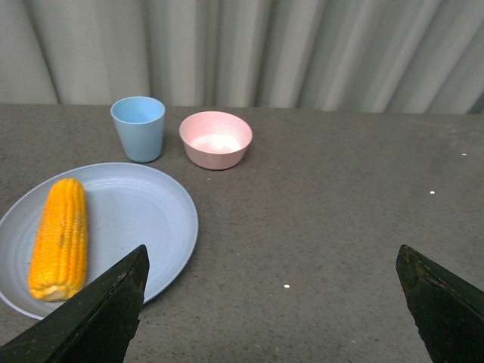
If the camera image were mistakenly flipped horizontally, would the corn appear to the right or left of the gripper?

right

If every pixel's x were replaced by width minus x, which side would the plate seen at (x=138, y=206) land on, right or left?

right

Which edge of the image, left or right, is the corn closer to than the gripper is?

left

